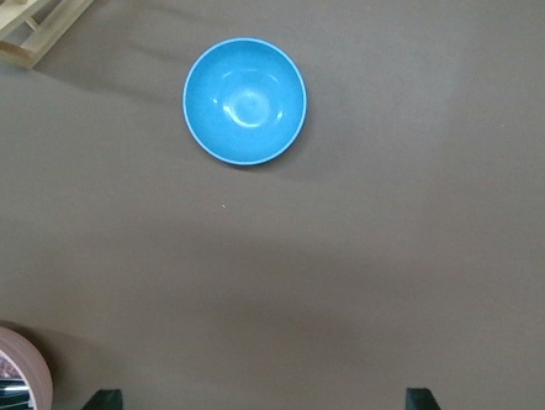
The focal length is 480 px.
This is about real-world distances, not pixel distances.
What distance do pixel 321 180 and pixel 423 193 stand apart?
0.404 feet

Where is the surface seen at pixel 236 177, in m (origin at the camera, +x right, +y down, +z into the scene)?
(-0.043, -0.033, 0.580)

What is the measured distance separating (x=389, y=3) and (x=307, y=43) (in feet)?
0.336

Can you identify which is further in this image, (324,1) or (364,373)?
(364,373)

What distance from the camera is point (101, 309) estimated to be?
2.024ft

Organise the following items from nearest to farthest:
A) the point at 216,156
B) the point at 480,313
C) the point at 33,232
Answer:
1. the point at 216,156
2. the point at 480,313
3. the point at 33,232

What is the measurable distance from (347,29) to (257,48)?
0.363 ft

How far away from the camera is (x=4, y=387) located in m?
0.588

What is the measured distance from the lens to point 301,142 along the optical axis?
0.568 m

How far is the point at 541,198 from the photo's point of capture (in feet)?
1.808

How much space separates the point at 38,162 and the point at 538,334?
65.3 cm

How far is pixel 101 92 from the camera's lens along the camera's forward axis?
22.91 inches

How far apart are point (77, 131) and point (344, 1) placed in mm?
352

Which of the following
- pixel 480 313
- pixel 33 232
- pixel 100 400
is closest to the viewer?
pixel 100 400

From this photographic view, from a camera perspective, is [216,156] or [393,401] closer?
[216,156]

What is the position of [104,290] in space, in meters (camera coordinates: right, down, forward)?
(-0.213, 0.109, 0.613)

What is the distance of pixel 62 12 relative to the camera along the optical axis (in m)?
0.556

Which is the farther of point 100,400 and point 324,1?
point 324,1

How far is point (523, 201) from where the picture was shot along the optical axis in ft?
1.816

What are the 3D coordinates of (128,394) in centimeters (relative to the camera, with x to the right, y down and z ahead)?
(-18.9, 24.9, 62.9)

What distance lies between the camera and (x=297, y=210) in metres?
0.579

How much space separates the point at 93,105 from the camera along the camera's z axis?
23.03 inches

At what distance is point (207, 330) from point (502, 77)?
468 millimetres
